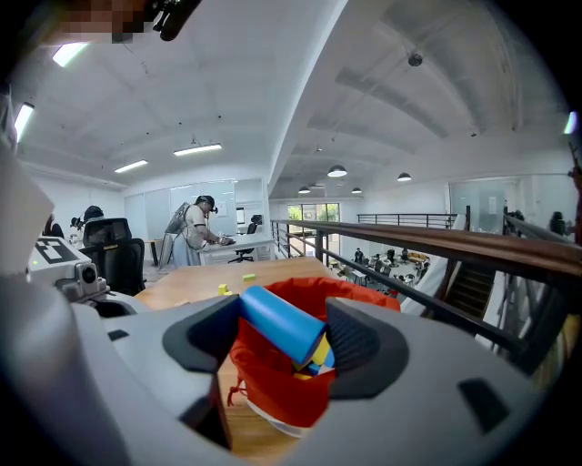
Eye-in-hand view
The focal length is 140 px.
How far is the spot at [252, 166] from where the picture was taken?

Maybe 3.90 metres.

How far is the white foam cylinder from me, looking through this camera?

I don't see any white foam cylinder in this image.

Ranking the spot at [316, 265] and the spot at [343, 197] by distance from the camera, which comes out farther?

The spot at [343, 197].

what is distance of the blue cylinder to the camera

Roughly 0.07 metres.

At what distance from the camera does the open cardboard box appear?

I don't see any open cardboard box in this image.

